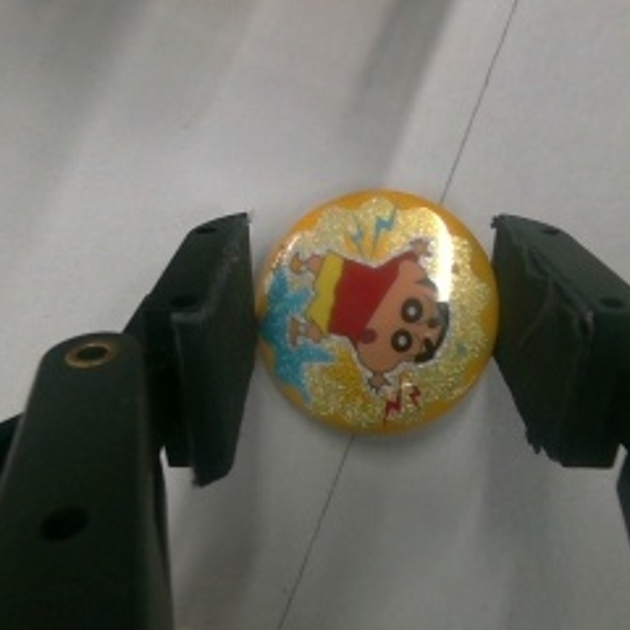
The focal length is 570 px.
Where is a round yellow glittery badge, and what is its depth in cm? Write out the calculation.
Location: (376, 303)
Edge pixels: (258, 312), (497, 312)
Size in the image = 497 - 258 = 239 px
Actual size ≈ 4.4 cm
Depth = focal length * actual size / size in the image = 570 * 4.4 / 239 = 10.5 cm
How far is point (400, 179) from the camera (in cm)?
11.6
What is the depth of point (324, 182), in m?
0.12
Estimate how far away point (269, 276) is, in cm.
10.7
